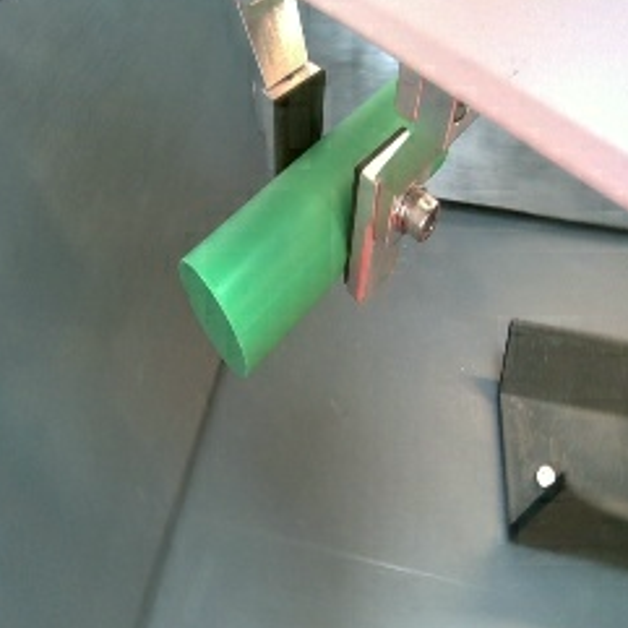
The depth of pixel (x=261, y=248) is 12.3 cm.
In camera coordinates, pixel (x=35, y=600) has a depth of 19.2 cm.
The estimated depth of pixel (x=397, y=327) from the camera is 33.0 cm.
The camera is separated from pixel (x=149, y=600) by 23.5 cm.
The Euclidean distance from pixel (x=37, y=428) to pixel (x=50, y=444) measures 0.9 cm.
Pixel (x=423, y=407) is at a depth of 29.7 cm.
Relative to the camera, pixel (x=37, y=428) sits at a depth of 20.7 cm.
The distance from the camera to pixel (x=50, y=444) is 21.0 cm.
